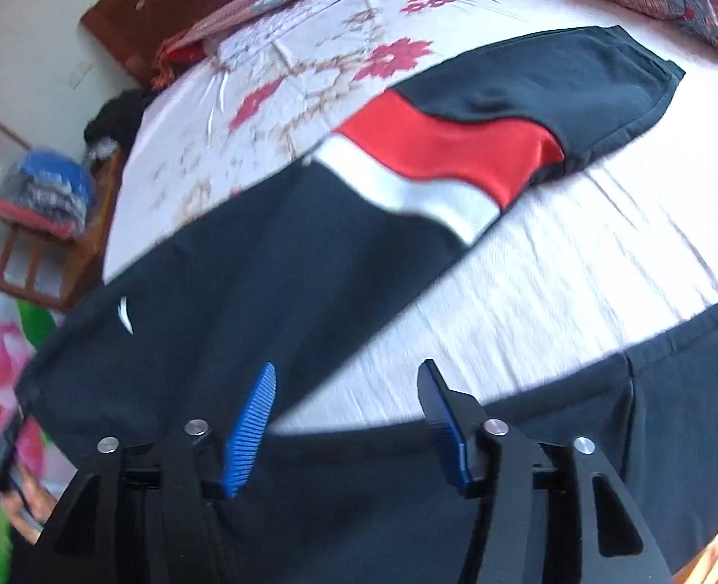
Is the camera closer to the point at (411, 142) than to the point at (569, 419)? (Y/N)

N.

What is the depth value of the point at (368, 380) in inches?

About 7.6 inches.

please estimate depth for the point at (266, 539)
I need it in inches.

About 6.5 inches.

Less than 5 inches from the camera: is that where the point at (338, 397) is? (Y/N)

N.

